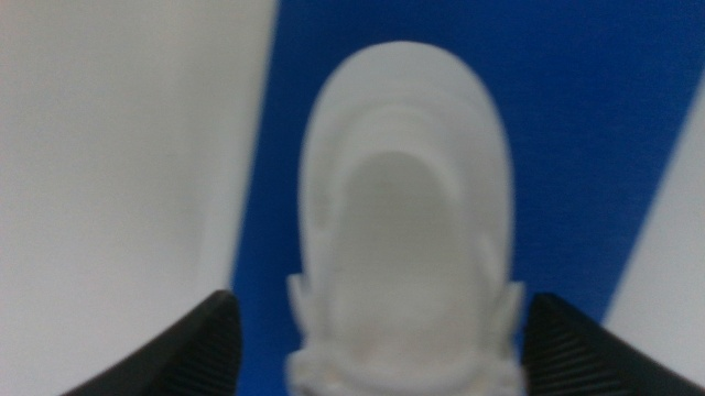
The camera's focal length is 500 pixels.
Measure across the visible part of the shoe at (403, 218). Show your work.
Real span ≈ 6.2 cm
Edge pixels: (300, 218), (512, 218)
Span in the image = 512 - 300 = 212 px
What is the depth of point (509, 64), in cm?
13.5
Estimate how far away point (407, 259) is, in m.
0.133
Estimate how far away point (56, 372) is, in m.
0.166
